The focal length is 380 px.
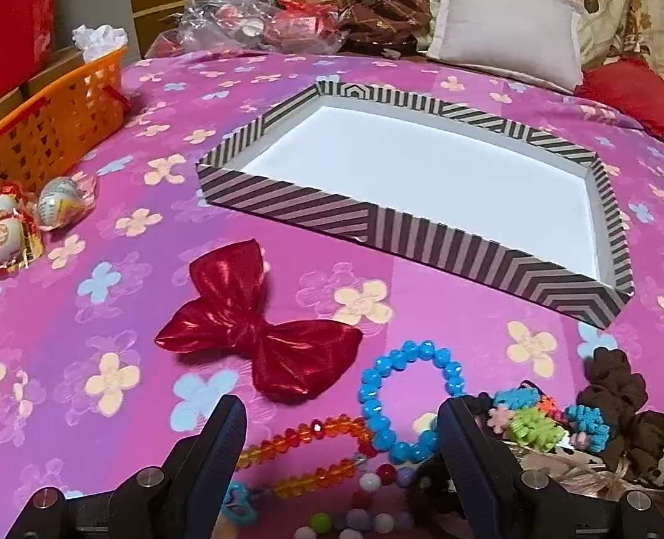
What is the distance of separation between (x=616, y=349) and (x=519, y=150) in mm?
259

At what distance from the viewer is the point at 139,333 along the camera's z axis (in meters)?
0.214

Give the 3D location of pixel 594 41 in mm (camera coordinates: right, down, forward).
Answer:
(732, -686, 747)

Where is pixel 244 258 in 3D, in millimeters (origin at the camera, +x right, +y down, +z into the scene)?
(-50, -7, 214)

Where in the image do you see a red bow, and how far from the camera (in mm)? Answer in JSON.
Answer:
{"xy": [259, 330], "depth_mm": 192}

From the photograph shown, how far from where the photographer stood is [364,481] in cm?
14.4

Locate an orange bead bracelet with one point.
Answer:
(284,448)

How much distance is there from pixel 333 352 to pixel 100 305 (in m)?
0.169

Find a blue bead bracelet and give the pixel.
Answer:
[371, 400]

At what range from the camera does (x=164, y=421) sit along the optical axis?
174 millimetres

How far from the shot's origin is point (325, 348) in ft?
0.630

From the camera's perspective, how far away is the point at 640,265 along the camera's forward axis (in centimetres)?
25.8

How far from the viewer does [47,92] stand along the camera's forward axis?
0.987ft

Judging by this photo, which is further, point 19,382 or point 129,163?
point 129,163

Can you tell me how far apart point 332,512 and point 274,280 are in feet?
0.481

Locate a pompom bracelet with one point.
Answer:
(339, 534)

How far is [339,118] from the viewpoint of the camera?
1.359ft

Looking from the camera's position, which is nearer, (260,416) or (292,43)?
(260,416)

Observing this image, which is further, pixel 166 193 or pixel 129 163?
pixel 129 163

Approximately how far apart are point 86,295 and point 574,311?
34.2 centimetres

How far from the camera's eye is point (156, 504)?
6.2 centimetres

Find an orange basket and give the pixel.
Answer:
[37, 121]

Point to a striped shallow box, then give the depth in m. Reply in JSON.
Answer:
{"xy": [284, 207], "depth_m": 0.270}
